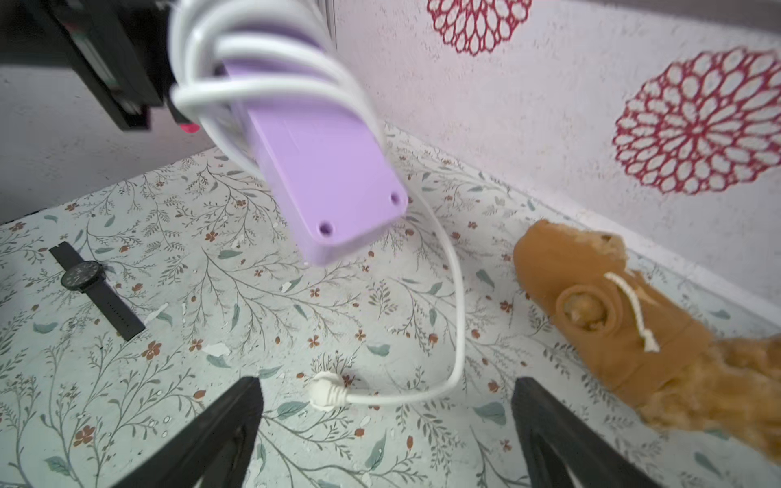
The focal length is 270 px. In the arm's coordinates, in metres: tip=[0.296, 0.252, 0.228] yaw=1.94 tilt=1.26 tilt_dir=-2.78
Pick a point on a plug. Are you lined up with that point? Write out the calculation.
Plug: at (326, 391)
Going straight down, the gripper lands at: (382, 481)
Offset right in the picture ≈ -0.061 m
Offset up in the picture ≈ 0.067 m
Picture right, in the arm's axes = (cos(yaw), sin(yaw)) = (cos(1.94), sin(1.94)) = (-0.361, 0.933)
Picture up, in the arm's axes = (-sin(yaw), cos(yaw)) = (-0.933, -0.361)
Move = offset right × picture right + offset up × picture up = -0.061 × (-0.361, 0.933) + 0.067 × (-0.933, -0.361) = (-0.040, -0.081) m
New position = tip + move = (0.296, 0.252) + (-0.040, -0.081) = (0.256, 0.171) m
Length of the move = √((-0.040)² + (-0.081)²) = 0.090 m
Lined up (within 0.02 m)? 0.090 ≥ 0.02, so no
